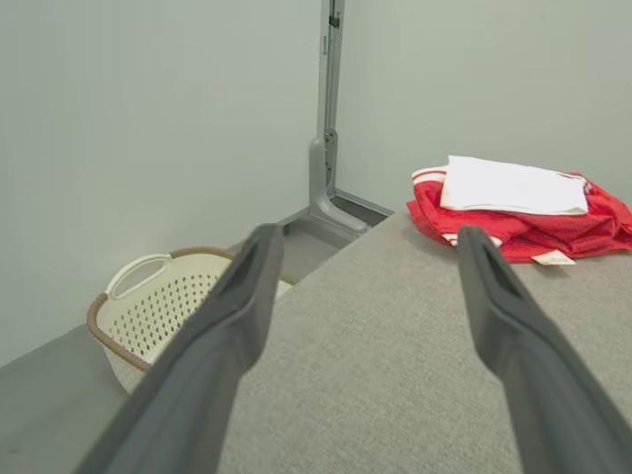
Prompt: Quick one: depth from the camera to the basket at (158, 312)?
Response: It's roughly 0.750 meters from the lens.

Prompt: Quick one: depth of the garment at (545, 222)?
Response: It's roughly 0.386 meters from the lens.

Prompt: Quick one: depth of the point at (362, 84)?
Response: It's roughly 0.984 meters from the lens.

